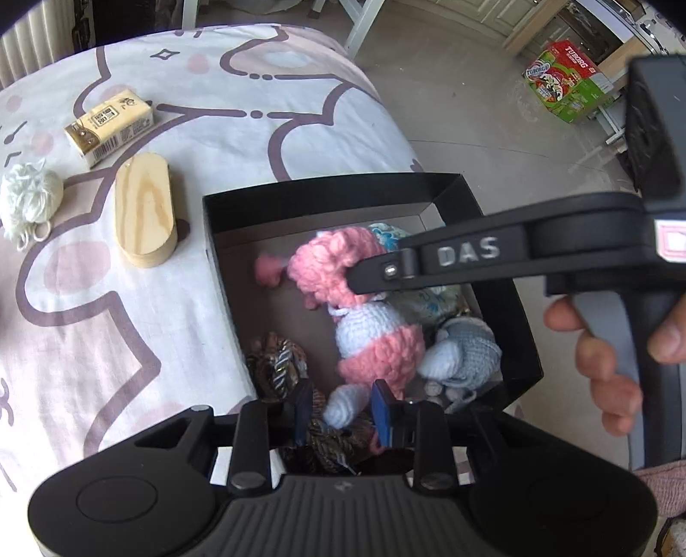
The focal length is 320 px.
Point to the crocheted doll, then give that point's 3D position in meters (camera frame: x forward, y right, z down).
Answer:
(364, 325), at (0.178, 0.012, 0.026)

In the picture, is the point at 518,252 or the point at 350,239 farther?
the point at 350,239

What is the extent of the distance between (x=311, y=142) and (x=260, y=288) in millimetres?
158

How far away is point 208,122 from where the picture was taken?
264mm

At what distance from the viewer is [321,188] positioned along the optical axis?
204 mm

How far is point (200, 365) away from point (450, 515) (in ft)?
0.609

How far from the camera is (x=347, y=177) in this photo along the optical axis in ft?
0.660

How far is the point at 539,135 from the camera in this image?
3.116 feet

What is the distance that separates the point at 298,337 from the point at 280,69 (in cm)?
32.2

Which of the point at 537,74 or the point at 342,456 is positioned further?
the point at 537,74

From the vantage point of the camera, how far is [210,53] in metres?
0.304

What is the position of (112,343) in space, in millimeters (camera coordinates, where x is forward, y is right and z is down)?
(174, -156, 40)

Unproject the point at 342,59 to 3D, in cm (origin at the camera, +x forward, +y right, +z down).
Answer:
(38.2, -0.1, -31.6)

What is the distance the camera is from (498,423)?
79 millimetres

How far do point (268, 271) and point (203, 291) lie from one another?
0.160ft

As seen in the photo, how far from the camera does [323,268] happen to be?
0.170 m

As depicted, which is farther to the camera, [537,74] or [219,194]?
[537,74]

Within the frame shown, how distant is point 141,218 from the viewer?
190mm
